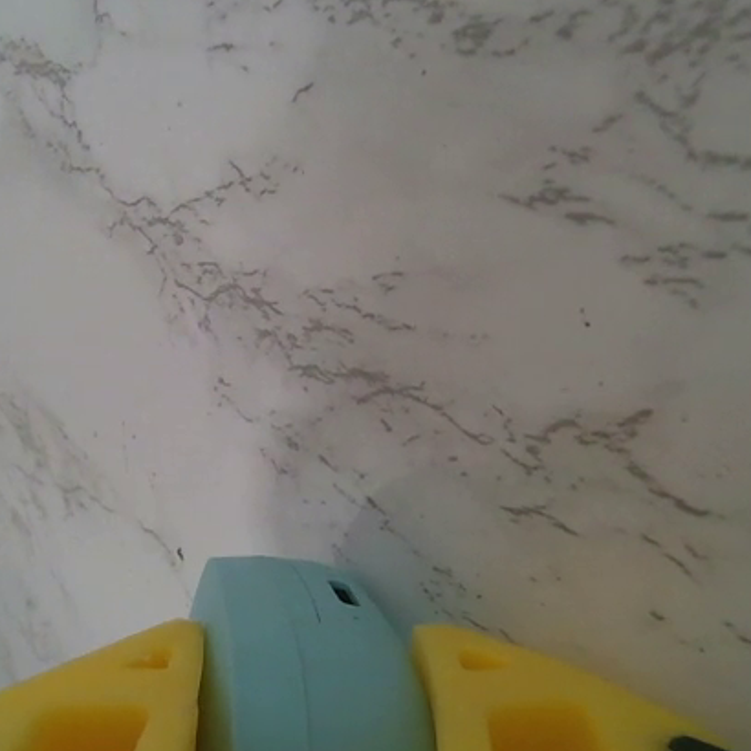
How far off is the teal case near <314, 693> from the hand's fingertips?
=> 1.8 cm
